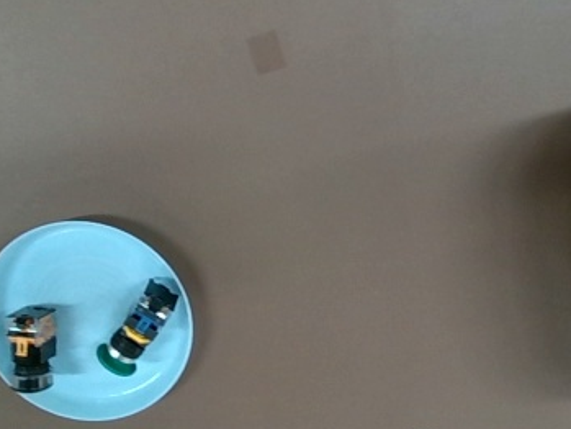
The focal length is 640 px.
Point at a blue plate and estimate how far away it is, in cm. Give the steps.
Pixel: (87, 269)
Edges: (85, 221), (85, 419)
Size in the image = 419 - 221 = 198 px
Actual size ≈ 18.1 cm
Depth = focal length · actual size / size in the image = 640 · 18.1 / 198 = 58.5 cm
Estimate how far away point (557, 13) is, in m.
0.482
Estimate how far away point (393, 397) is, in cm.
56.6
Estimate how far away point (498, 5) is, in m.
0.482
